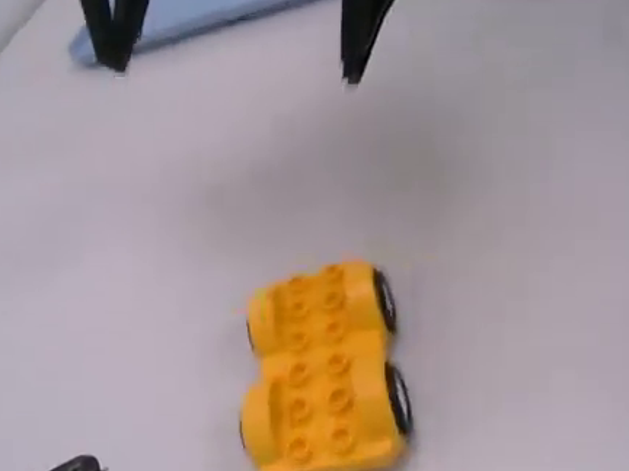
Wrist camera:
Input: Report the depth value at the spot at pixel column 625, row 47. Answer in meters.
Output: I'd estimate 0.334 meters.
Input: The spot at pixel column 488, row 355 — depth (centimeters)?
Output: Estimated at 22.5 centimeters.
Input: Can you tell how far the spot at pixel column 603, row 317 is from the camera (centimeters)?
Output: Somewhere near 21.8 centimeters.
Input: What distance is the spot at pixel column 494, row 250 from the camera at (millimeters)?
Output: Its depth is about 262 millimeters.
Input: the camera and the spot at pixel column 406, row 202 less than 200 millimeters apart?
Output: no
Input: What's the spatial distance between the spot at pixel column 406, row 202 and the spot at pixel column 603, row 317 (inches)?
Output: Roughly 4.8 inches.
